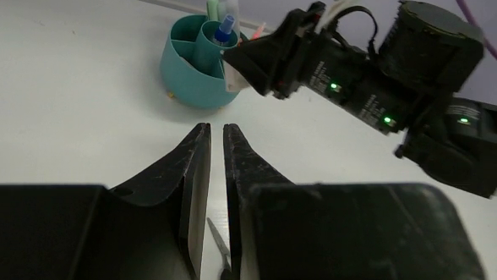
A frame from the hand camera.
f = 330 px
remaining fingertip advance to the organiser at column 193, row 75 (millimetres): 242
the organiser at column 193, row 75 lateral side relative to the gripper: left
